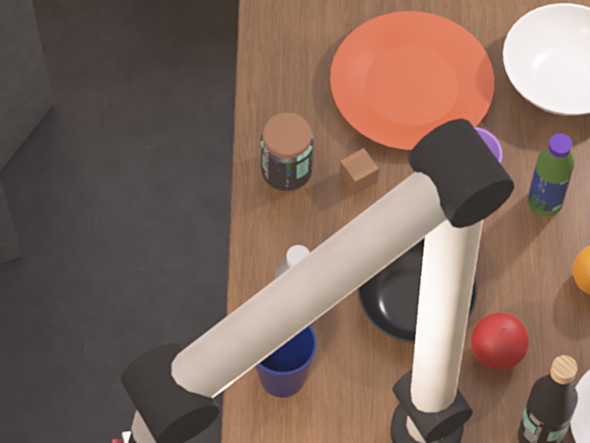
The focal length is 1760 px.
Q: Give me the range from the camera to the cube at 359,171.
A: approx. 2.48 m
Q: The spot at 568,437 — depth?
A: approx. 2.33 m
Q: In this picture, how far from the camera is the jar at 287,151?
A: approx. 2.42 m
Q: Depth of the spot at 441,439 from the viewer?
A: approx. 2.29 m
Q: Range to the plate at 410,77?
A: approx. 2.59 m
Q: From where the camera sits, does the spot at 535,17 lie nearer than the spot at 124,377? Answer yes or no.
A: no
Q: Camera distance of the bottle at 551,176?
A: approx. 2.39 m
